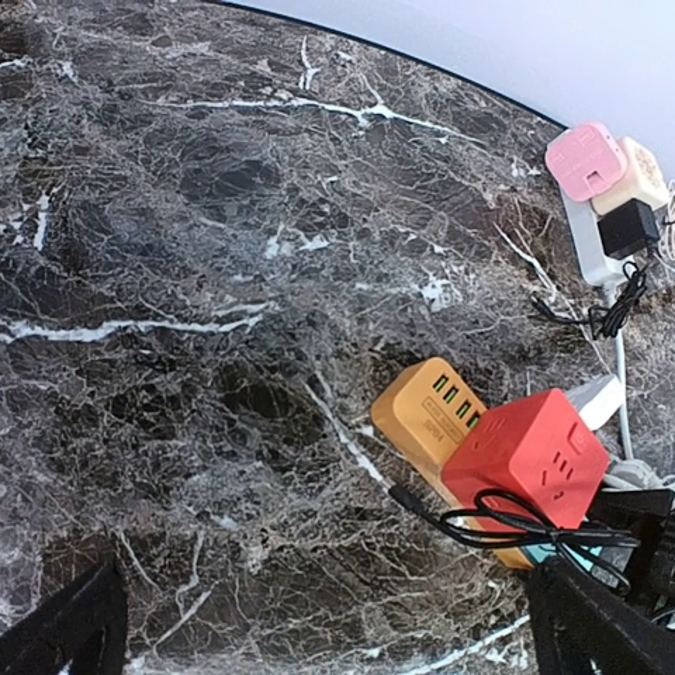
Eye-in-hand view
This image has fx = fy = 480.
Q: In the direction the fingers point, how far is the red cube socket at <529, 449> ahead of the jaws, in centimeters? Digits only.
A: 11.5
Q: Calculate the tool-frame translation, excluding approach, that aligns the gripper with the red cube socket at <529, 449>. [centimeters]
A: 9.8 right, 5.0 down
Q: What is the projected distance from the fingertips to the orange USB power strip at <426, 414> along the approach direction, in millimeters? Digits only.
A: 160
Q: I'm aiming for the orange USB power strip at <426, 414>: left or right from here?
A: right
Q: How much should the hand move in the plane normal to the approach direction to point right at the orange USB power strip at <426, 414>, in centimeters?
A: 5.4 right, 5.7 down
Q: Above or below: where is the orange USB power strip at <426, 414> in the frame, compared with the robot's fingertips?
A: above
